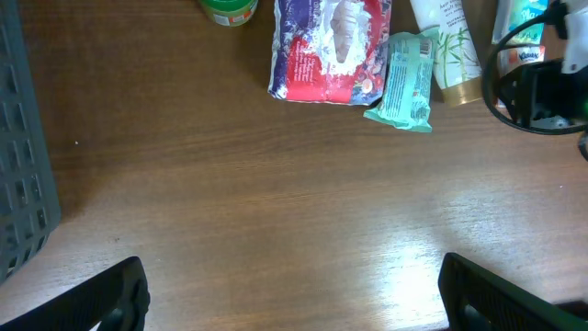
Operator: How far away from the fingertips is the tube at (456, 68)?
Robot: Approx. 35.6 centimeters.
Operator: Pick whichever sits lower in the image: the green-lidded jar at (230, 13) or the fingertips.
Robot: The fingertips.
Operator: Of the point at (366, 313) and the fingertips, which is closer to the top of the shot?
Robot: The fingertips.
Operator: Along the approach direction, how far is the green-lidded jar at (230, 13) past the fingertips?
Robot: Approx. 26.2 centimeters.
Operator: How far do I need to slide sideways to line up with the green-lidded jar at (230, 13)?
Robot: Left: 6.5 centimeters.
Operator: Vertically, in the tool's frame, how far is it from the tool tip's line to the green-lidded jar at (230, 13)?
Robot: Up: 7.9 centimeters.
